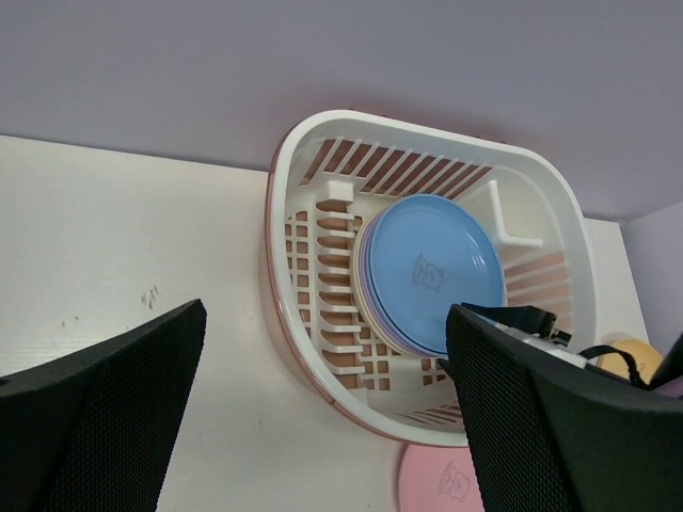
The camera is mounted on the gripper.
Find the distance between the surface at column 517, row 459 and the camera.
That's 8.8 cm.
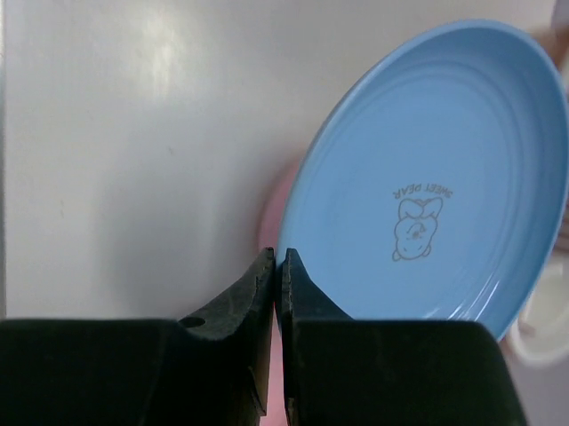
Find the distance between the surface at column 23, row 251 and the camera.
That's 25.0 cm.
